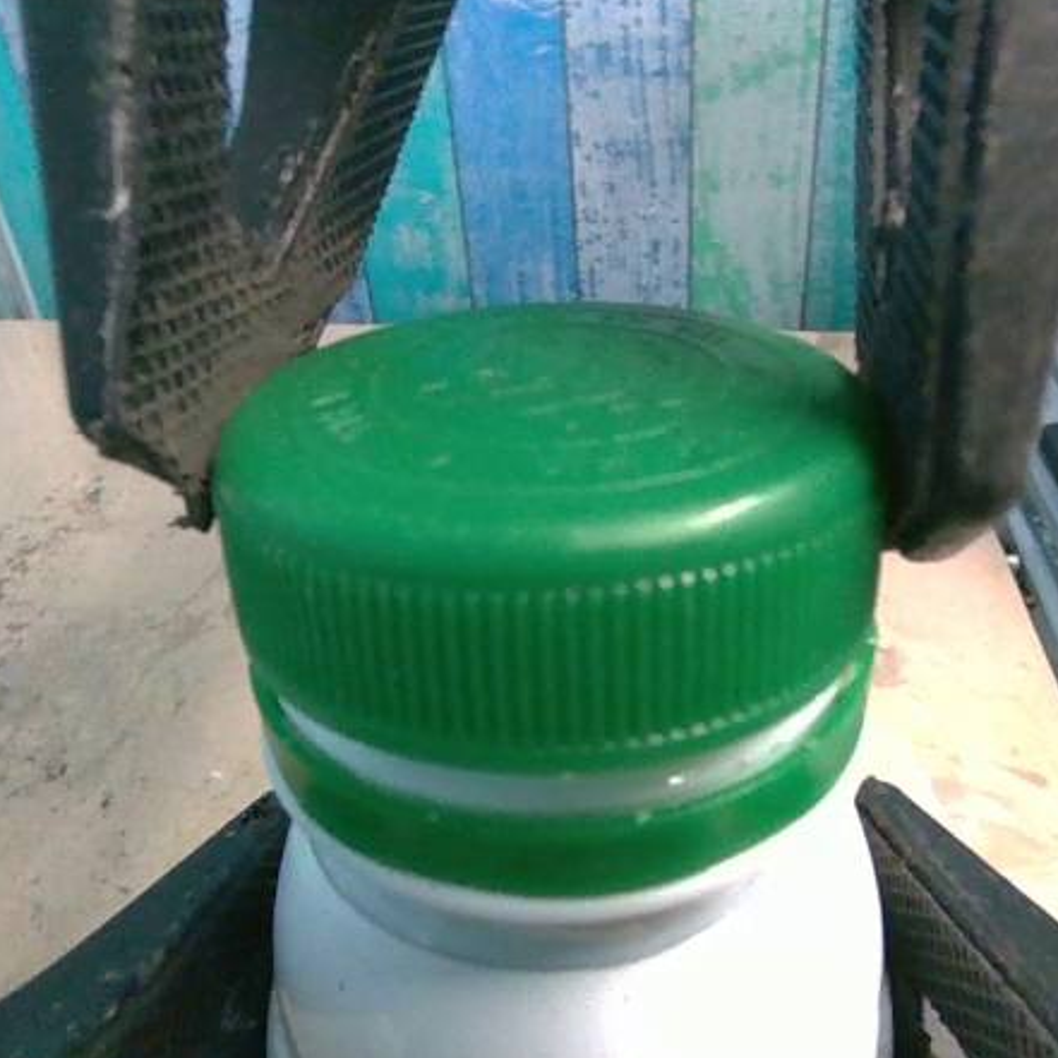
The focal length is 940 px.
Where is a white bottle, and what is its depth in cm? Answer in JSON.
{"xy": [552, 612], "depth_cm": 4.6}
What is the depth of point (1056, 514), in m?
0.417
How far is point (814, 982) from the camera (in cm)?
6.7
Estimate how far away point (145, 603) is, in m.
0.387
